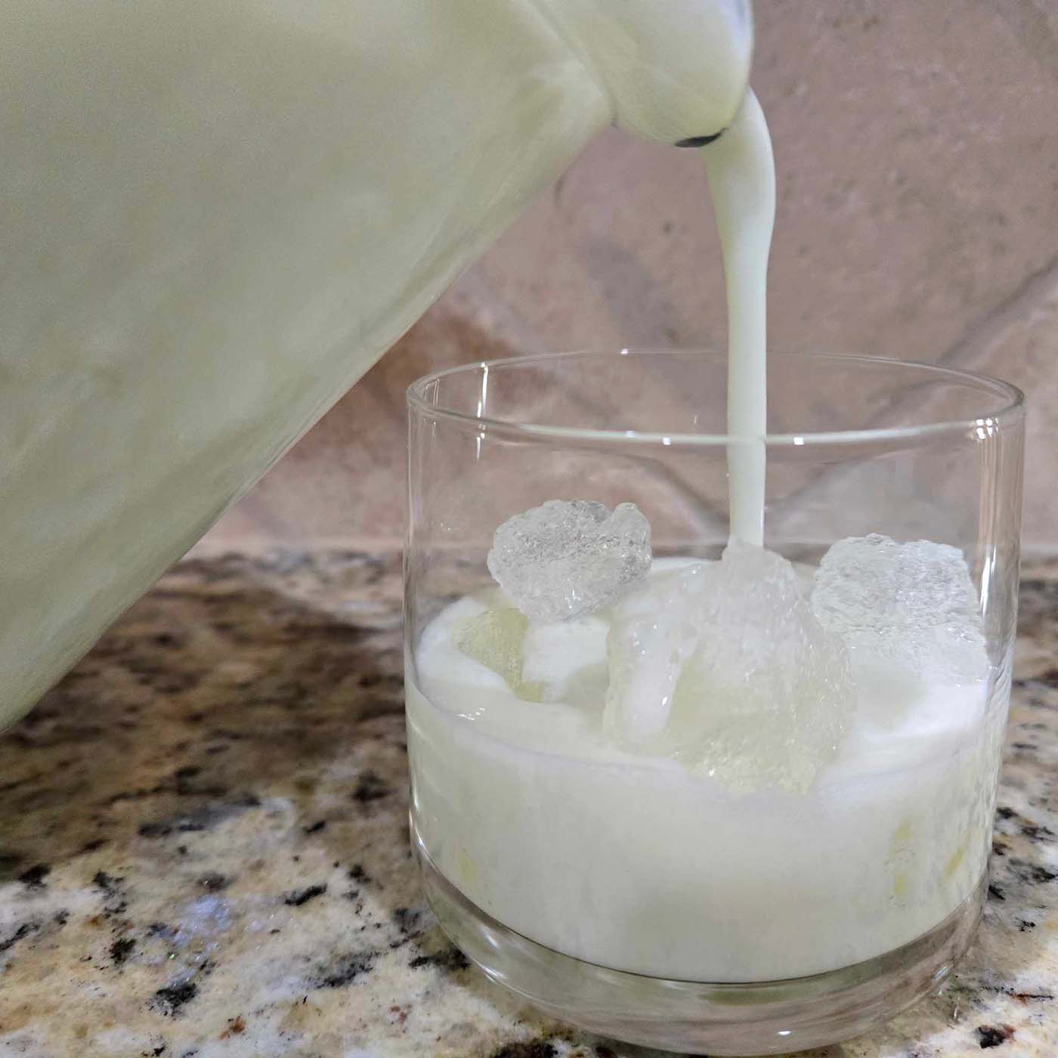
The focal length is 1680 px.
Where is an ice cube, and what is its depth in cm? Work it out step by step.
Pixel: (729, 673)
Edges: (623, 603), (837, 747)
Apparent size = √((837 - 623)² + (747 - 603)²) = 258 px
Actual size ≈ 3.2 cm
Depth = focal length · actual size / apparent size = 1680 · 3.2 / 258 = 20.8 cm
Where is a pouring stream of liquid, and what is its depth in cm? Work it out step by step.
Pixel: (746, 299)
Edges: (746, 93), (749, 541)
Apparent size = √((749 - 746)² + (541 - 93)²) = 448 px
Actual size ≈ 7.1 cm
Depth = focal length · actual size / apparent size = 1680 · 7.1 / 448 = 26.6 cm
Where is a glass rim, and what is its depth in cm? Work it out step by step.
Pixel: (656, 437)
Edges: (406, 399), (1024, 403)
Apparent size = √((1024 - 406)² + (403 - 399)²) = 618 px
Actual size ≈ 8.1 cm
Depth = focal length · actual size / apparent size = 1680 · 8.1 / 618 = 22.0 cm
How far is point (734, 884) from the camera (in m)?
0.21
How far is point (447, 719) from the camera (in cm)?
22.9
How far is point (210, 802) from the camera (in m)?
0.29
